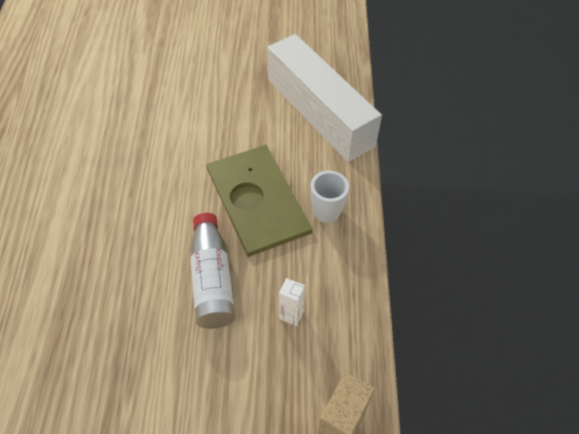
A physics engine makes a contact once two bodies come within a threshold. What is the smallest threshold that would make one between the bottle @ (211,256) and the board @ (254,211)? 1.9 centimetres
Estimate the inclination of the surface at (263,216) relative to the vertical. 90°
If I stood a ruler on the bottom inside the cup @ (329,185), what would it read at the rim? 5.3 centimetres
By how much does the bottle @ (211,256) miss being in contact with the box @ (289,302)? 5.0 centimetres
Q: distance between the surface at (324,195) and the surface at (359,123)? 10.3 centimetres
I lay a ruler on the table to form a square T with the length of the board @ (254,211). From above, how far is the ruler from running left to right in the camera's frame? 25°
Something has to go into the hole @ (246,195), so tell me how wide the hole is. 4.4 centimetres
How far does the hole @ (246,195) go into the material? 0.9 centimetres
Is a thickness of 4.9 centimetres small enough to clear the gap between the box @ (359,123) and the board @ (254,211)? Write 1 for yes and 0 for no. 1
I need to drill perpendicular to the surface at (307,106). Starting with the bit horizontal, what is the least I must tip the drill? 0°
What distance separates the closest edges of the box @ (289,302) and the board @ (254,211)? 7.7 centimetres
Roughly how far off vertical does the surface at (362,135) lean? 0°
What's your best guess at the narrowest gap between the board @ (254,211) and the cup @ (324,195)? 1.2 centimetres
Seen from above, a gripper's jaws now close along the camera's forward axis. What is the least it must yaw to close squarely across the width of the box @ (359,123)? 55°
